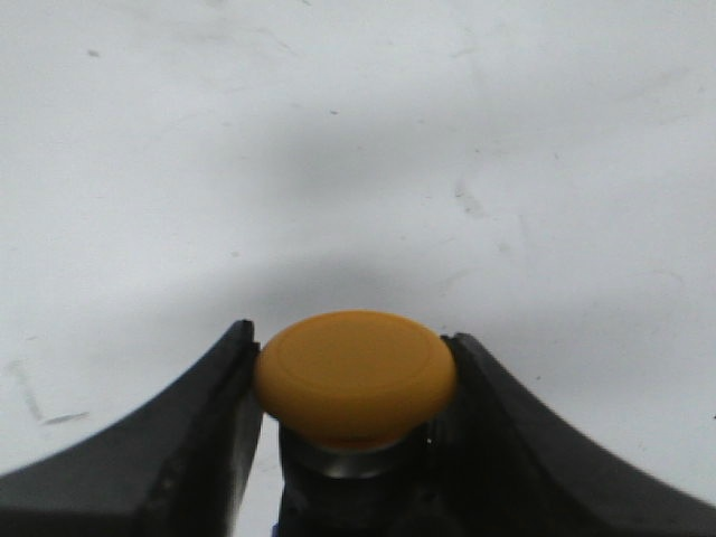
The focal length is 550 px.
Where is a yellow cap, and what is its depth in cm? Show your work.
Location: (351, 379)
Edge pixels: (254, 379), (455, 379)
Size in pixels = 455 - 254 = 201 px
Real size ~ 3.8 cm
Depth = focal length * real size / size in pixels = 550 * 3.8 / 201 = 10.4 cm
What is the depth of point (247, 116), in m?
0.20
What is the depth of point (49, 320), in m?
0.20
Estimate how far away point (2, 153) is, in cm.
19.8
